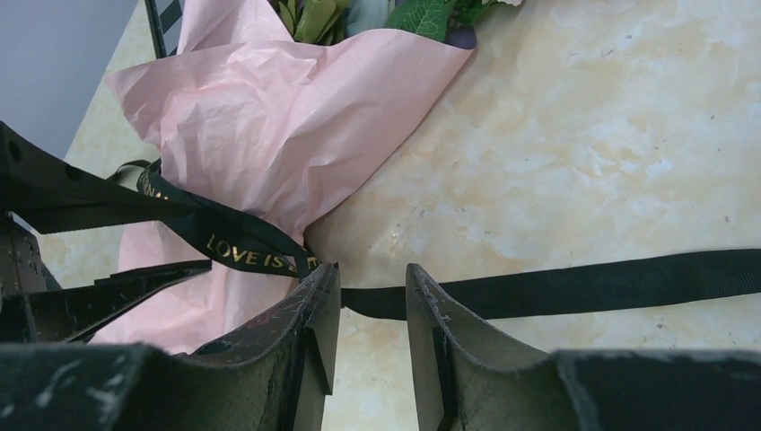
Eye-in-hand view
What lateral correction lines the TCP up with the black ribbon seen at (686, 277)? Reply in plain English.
I'd say 6.1 in right.

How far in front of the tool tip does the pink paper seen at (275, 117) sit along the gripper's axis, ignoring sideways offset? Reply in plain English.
Approx. 5.1 in.

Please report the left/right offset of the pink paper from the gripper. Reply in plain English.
Roughly 2.5 in left.

